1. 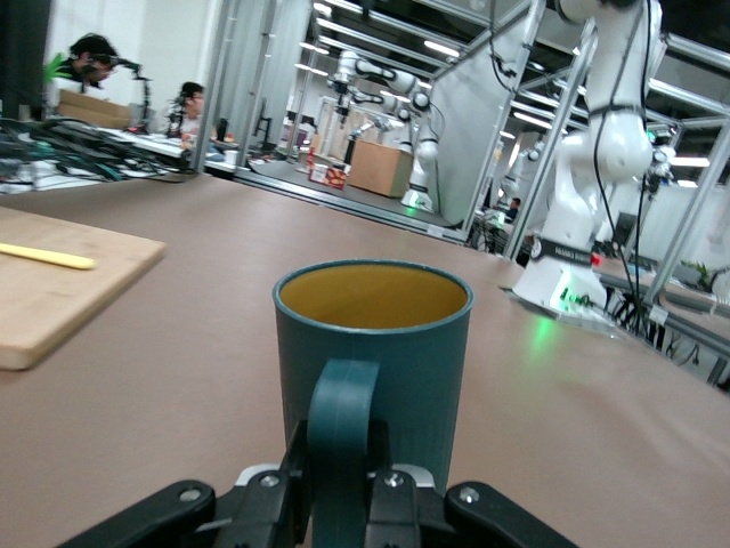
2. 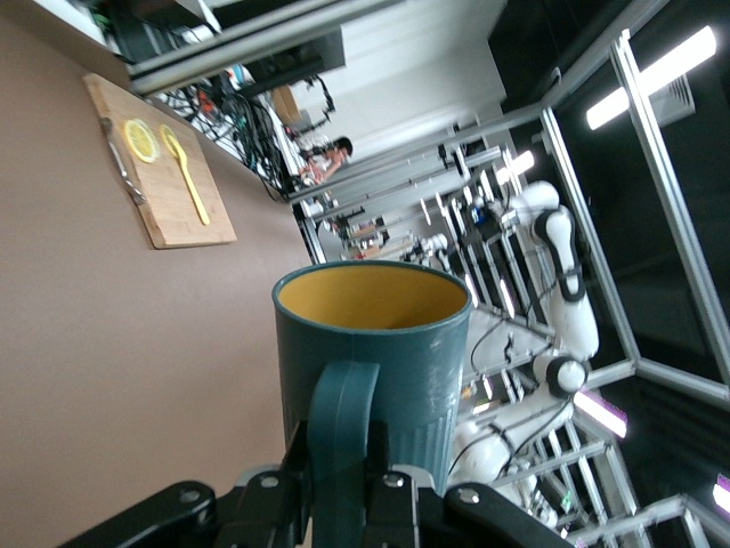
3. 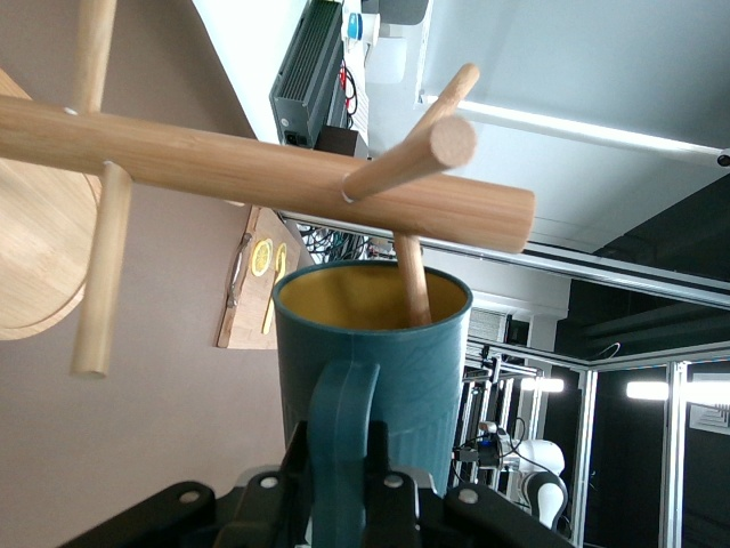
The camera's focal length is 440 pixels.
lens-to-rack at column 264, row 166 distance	15.8cm
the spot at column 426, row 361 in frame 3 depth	14.8cm
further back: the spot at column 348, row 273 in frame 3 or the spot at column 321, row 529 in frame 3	the spot at column 348, row 273 in frame 3
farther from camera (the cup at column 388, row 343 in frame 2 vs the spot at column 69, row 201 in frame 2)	the spot at column 69, row 201 in frame 2
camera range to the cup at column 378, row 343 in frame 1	14.0cm
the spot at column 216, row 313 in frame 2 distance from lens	71.2cm
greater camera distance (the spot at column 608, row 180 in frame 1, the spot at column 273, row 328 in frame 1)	the spot at column 608, row 180 in frame 1
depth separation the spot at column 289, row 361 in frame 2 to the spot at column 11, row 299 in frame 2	18.0cm
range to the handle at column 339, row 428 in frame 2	12.8cm
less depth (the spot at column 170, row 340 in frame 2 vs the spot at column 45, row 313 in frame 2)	the spot at column 45, row 313 in frame 2
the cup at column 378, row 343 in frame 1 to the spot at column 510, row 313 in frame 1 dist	76.4cm
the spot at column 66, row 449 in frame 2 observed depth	33.9cm
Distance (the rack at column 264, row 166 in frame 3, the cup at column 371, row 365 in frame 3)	8.0cm
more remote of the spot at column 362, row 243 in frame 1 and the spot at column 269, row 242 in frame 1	the spot at column 362, row 243 in frame 1
